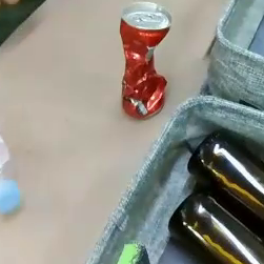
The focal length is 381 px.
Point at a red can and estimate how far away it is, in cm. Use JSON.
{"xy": [143, 61], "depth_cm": 38.3}
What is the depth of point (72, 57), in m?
0.500
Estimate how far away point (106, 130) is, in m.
0.435
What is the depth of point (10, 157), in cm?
41.3
